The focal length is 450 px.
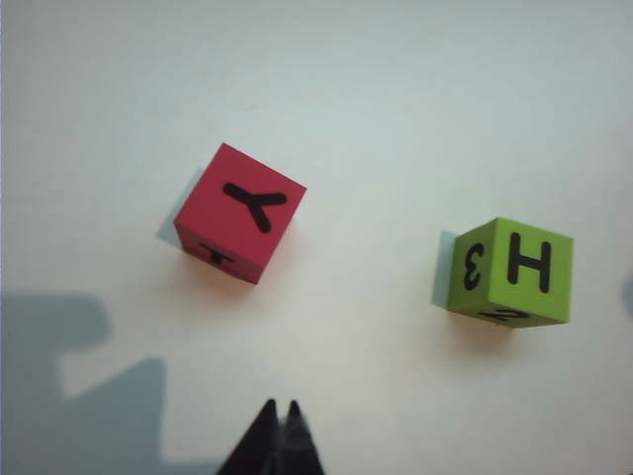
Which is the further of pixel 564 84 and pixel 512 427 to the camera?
pixel 564 84

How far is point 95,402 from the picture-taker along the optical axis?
9.27 inches

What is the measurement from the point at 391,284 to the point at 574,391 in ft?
0.459

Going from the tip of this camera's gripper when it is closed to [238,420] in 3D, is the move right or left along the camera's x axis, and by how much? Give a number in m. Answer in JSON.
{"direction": "left", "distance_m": 0.038}

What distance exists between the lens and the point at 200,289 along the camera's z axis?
0.262 metres

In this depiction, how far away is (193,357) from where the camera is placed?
9.89 inches

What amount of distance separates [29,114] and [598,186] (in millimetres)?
393

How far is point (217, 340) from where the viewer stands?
256mm

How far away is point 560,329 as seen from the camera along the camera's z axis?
0.305 metres

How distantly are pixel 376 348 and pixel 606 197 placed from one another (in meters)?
0.219

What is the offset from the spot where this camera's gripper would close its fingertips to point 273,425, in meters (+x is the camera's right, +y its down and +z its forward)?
(-0.001, -0.002, -0.008)

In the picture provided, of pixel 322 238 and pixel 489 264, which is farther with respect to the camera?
pixel 322 238

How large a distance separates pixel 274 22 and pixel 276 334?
0.218 m

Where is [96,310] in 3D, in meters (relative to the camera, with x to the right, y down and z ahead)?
(-0.125, 0.039, 0.247)

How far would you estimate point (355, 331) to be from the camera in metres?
0.275

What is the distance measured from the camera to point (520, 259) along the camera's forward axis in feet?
0.838

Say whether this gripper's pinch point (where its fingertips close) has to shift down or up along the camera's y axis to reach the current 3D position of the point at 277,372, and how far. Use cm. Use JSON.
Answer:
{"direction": "down", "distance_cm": 3.9}

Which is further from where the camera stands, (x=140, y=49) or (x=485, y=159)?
(x=485, y=159)

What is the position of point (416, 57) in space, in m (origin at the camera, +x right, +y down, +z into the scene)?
(0.069, -0.136, 0.339)

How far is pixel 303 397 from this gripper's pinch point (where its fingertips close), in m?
0.172

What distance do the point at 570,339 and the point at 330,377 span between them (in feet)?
0.549

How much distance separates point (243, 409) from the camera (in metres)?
0.250

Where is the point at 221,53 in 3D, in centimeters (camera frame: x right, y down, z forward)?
(-7.0, -12.5, 30.4)

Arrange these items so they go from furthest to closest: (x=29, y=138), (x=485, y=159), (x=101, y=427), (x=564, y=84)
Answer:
(x=564, y=84) > (x=485, y=159) > (x=29, y=138) > (x=101, y=427)

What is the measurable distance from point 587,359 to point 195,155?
29.1cm

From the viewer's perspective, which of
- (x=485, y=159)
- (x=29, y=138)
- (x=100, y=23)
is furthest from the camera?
(x=485, y=159)

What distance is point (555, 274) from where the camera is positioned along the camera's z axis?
25.8 centimetres
